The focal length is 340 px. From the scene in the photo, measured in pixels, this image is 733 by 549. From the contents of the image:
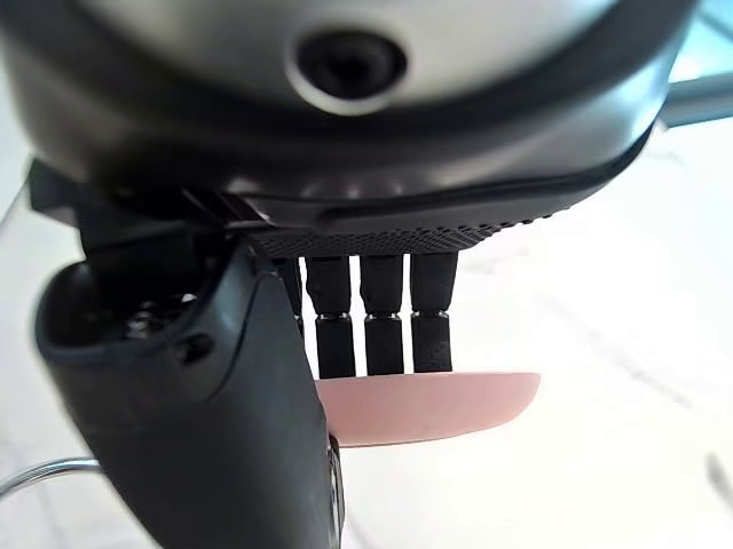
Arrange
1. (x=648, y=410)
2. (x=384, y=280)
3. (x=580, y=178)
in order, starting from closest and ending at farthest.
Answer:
(x=580, y=178) < (x=384, y=280) < (x=648, y=410)

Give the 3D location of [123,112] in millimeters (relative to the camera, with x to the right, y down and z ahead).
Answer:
(-31, -23, 45)

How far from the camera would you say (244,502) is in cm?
6.4

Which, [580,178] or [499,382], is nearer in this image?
[580,178]

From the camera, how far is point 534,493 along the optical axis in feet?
1.305

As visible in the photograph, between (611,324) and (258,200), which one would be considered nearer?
(258,200)

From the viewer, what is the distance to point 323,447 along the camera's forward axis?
0.276ft

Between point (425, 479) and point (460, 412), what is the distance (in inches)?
12.89

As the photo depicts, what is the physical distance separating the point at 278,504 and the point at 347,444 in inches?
2.51

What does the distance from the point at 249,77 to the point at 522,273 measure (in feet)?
1.686

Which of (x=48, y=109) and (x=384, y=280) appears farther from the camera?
(x=384, y=280)

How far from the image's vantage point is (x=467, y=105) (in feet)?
0.157

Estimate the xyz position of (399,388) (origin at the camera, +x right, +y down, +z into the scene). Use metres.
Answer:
(0.013, 0.038, 0.133)

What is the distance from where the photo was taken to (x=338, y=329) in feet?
0.486

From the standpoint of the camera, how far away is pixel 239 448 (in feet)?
0.197

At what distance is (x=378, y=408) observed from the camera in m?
0.131

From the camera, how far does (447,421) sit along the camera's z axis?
0.135 m

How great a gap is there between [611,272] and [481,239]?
1.699ft

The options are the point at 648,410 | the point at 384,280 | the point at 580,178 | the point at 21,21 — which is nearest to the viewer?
the point at 21,21

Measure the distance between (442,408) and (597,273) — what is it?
475 millimetres

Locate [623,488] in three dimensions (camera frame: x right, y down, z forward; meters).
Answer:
(0.293, 0.227, 0.392)

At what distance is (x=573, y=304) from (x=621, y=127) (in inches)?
19.40

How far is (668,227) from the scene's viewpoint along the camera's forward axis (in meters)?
0.516
